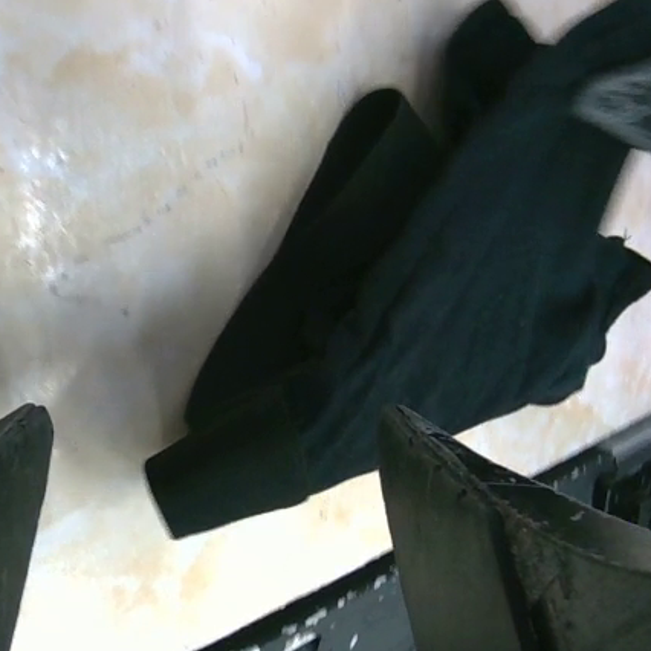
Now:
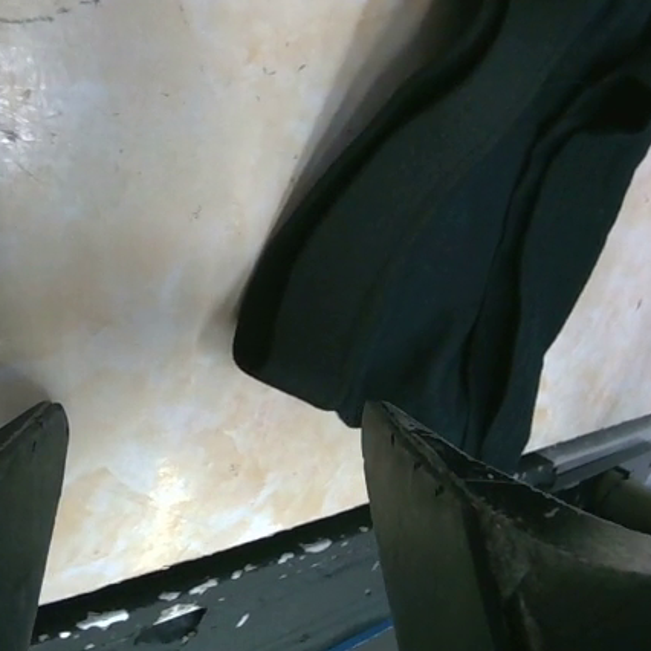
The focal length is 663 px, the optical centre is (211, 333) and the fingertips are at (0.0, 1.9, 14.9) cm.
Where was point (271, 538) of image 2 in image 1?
[366, 567]
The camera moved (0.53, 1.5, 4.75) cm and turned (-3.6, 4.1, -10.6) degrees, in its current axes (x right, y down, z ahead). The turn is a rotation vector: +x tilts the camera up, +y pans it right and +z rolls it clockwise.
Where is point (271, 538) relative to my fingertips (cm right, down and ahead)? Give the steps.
Match in image 1: (366, 567)
Lens distortion: small
Without the rotation = (366, 567) rotated by (3.6, -4.1, 10.6) degrees = (274, 538)
Parallax in x = 274 - 271 = 3 px, too small to triangulate
Estimated depth ~ 23.1 cm
Right of the camera = (x - centre x) * depth / focal length = (271 - 211) * 23.1 / 663 = 2.1 cm
Down from the camera = (y - centre y) * depth / focal length = (538 - 333) * 23.1 / 663 = 7.1 cm
From the fingertips = (right, down, depth) - fingertips = (2.1, 7.1, 23.1) - (0.0, 1.9, 14.9) = (2.1, 5.2, 8.2) cm
Would the fingertips close on that exact spot? no
